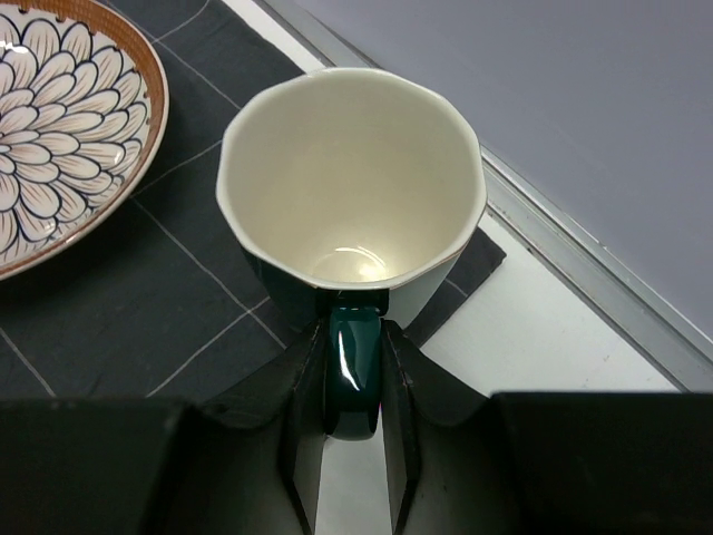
Can you measure the surface at [666, 291] to the empty green cup @ [351, 190]? (in m) 0.211
Pick the nearer of the bare flowered plate @ [56, 134] and the dark mat @ [145, 323]. dark mat
Give me the difference in range between the surface at [541, 187] and the empty green cup @ [351, 190], the first being farther. (in m) 0.109
The surface at [666, 291] and the surface at [352, 421]: which one is nearer to the camera? surface at [352, 421]
Quick sanity check: the surface at [291, 88] more than 0.07 m out from the camera? yes
If you measured from the camera, would the surface at [230, 95] or the surface at [455, 341] be closer? surface at [455, 341]
What depth would a depth sensor at the camera report for the surface at [609, 188]? (in m) 0.251
